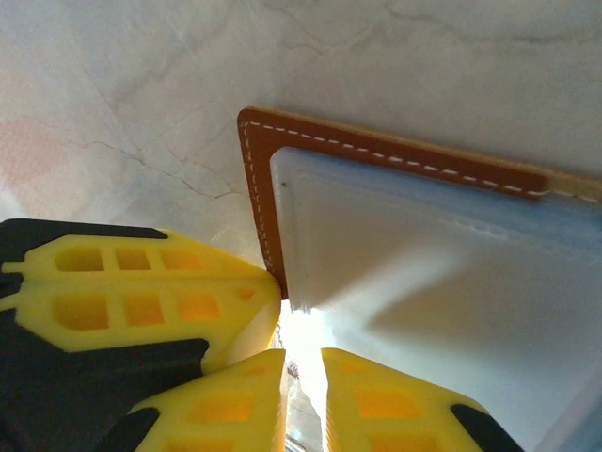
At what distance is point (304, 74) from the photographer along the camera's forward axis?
69 millimetres

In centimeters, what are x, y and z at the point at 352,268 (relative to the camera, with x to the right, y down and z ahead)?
(1.2, 0.9, 8.2)

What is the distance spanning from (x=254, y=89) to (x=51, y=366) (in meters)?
0.063

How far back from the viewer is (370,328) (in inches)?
3.54

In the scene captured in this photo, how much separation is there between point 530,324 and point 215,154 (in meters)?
0.079

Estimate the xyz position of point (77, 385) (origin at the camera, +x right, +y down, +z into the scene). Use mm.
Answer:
(-36, 26, 61)

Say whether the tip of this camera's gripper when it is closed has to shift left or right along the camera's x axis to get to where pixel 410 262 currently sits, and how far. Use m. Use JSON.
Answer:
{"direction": "right", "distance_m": 0.020}

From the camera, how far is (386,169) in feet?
0.219

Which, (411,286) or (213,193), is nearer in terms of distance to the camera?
(411,286)

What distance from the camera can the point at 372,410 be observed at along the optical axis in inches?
2.75

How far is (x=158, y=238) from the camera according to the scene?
4.12 inches

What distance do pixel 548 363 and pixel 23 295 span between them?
99mm

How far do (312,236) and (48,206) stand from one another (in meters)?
0.197

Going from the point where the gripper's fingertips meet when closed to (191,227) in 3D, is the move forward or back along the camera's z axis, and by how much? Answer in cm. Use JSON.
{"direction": "forward", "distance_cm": 3.5}

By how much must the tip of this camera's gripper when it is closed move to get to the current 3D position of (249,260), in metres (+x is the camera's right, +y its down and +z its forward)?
(-0.016, -0.025, 0.024)

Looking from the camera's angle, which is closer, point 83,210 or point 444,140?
point 444,140

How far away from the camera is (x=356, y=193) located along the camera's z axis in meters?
0.070

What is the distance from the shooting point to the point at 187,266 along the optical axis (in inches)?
4.05

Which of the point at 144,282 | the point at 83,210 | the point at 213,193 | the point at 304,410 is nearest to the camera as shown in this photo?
the point at 144,282

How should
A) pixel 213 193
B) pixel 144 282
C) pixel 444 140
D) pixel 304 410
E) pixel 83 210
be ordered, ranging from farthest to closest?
pixel 83 210
pixel 304 410
pixel 213 193
pixel 144 282
pixel 444 140

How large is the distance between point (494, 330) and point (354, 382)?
0.028 m

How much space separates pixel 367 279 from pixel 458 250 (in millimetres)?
23

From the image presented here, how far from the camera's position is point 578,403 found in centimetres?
6.6

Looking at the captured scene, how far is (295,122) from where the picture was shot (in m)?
0.072

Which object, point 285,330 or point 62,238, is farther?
point 285,330

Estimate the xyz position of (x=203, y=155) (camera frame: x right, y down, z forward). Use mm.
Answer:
(-25, -19, 101)

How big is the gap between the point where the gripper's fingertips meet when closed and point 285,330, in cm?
3.4
